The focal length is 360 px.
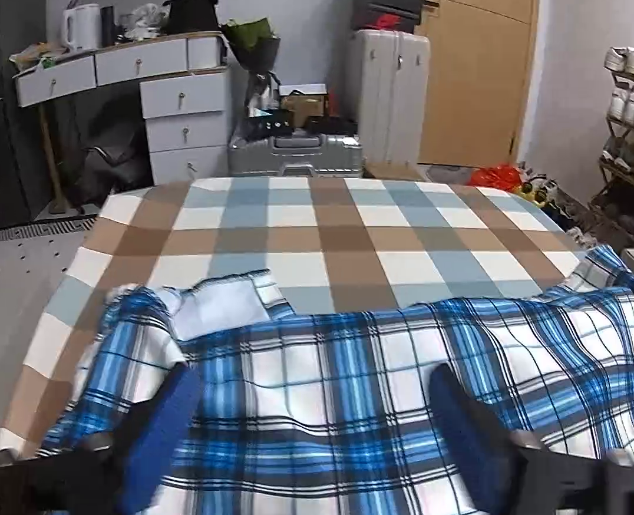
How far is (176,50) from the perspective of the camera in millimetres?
1110

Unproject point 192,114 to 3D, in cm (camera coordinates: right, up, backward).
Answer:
(-47.3, 55.6, -126.0)

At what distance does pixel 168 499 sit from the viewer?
159 millimetres

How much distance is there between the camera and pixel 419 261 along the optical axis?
0.410 metres

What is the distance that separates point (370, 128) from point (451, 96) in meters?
0.721

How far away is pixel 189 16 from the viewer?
3.546 feet

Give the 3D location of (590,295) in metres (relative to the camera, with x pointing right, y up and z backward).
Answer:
(0.274, -0.035, -0.285)

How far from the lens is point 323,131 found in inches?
47.61

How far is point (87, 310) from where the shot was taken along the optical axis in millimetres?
295

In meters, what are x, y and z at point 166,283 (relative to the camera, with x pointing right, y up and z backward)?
(-0.152, -0.025, -0.343)

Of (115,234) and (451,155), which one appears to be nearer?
(115,234)

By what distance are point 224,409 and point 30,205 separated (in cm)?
164.1

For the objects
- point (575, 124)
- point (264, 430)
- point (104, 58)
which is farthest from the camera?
point (575, 124)

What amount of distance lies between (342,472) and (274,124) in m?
1.126

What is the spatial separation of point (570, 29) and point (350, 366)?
6.926ft

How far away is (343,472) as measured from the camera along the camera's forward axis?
0.590 ft

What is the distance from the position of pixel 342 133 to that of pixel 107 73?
36.39 inches

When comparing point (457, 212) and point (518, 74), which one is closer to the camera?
point (457, 212)

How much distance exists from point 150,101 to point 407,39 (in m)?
1.007

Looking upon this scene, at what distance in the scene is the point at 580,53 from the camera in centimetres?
124.8

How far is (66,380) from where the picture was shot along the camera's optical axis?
0.227 meters

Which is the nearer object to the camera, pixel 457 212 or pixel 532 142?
pixel 457 212

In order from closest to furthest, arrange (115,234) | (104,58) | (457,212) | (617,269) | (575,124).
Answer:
(617,269) < (115,234) < (457,212) < (104,58) < (575,124)
